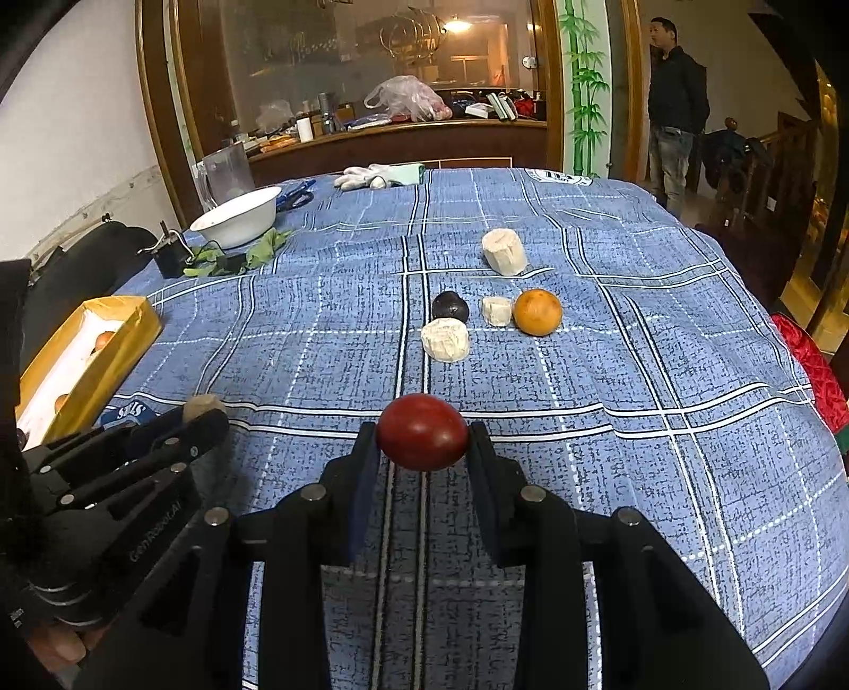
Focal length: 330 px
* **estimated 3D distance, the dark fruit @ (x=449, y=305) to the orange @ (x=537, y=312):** 5.8 cm
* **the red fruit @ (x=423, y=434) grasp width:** 3.1 cm
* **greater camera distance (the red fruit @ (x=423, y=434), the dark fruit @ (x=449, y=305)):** the dark fruit
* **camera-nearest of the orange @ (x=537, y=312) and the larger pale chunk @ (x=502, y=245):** the orange
